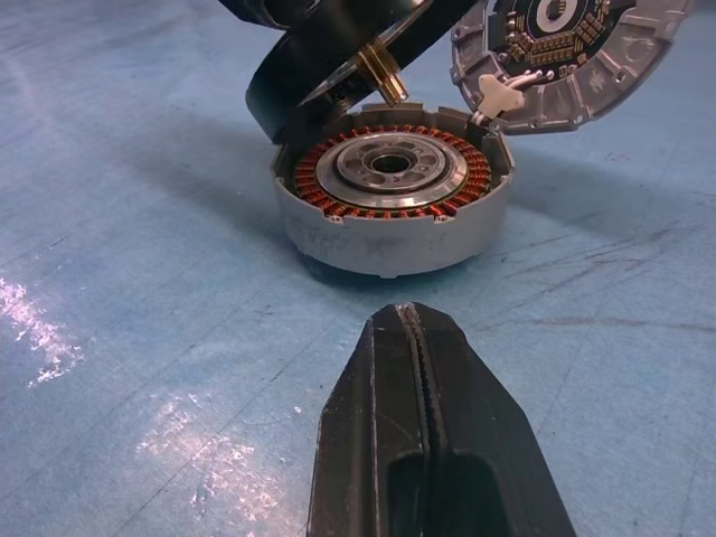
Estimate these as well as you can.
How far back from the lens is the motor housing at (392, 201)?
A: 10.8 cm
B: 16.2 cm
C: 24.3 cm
B
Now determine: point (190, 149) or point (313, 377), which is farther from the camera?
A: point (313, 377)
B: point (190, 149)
B
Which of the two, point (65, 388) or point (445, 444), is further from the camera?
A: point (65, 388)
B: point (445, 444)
A
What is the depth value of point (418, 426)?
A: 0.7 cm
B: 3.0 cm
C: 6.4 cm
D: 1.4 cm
C
